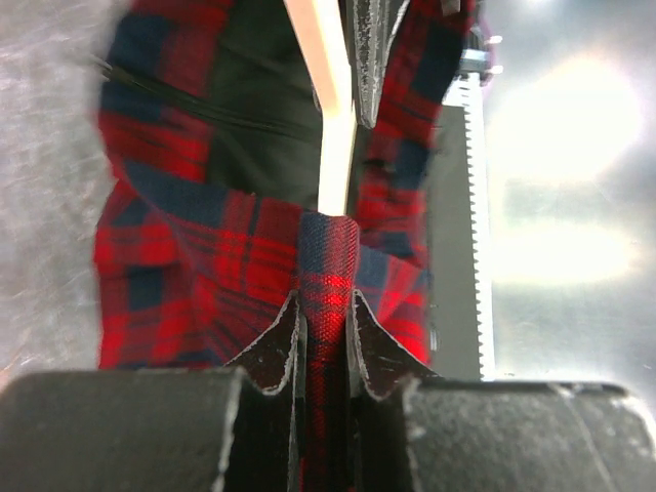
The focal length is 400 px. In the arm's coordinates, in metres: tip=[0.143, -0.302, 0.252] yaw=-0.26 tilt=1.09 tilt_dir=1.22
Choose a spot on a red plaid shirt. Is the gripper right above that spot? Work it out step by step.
Red plaid shirt: at (205, 256)
Where the gripper would land: (329, 297)
Error right in the picture ≈ -0.047 m
Error up in the picture ≈ 0.016 m
Picture right, in the arm's axes = (cos(yaw), sin(yaw)) = (cos(-0.26), sin(-0.26)) = (0.966, -0.257)
Picture up, in the arm's axes = (-sin(yaw), cos(yaw)) = (0.257, 0.966)
Move = error right × picture right + error up × picture up = -0.047 × (0.966, -0.257) + 0.016 × (0.257, 0.966) = (-0.041, 0.028) m
New position = tip + move = (0.143, -0.302) + (-0.041, 0.028) = (0.102, -0.274) m
Distance to move = √((-0.041)² + 0.028²) = 0.050 m
Lined up (within 0.02 m)? 0.050 ≥ 0.02, so no
